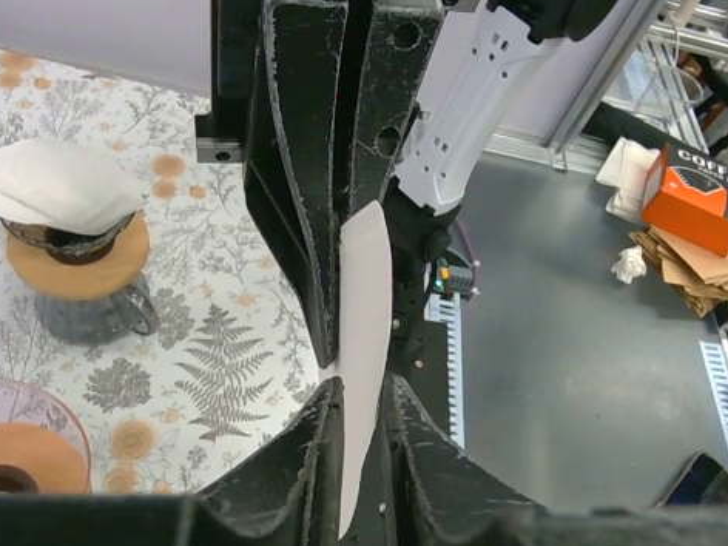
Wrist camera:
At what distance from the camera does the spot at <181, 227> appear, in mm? 721 mm
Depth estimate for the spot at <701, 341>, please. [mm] 797 mm
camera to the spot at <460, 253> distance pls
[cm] 79.0 cm
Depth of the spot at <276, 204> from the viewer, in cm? 21.7 cm
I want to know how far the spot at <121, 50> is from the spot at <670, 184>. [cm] 78.9 cm
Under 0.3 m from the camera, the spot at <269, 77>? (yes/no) Yes
